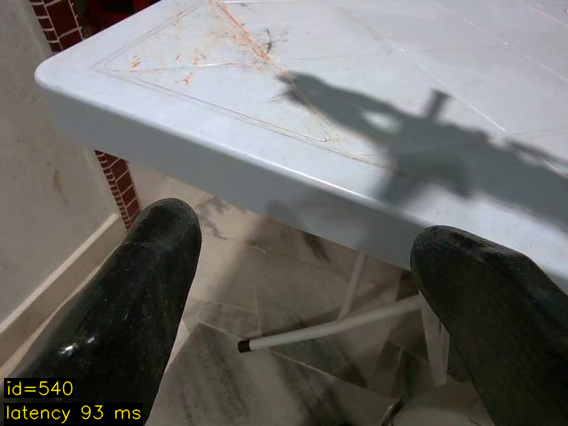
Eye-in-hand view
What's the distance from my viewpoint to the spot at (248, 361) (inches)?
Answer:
32.5 inches.
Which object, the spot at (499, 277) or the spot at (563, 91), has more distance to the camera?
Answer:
The spot at (563, 91).
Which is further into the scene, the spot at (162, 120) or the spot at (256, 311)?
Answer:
The spot at (256, 311).
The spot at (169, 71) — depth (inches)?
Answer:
9.6 inches.
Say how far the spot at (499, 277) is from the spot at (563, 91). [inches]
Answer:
11.5 inches.
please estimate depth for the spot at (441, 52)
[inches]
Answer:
11.9 inches.
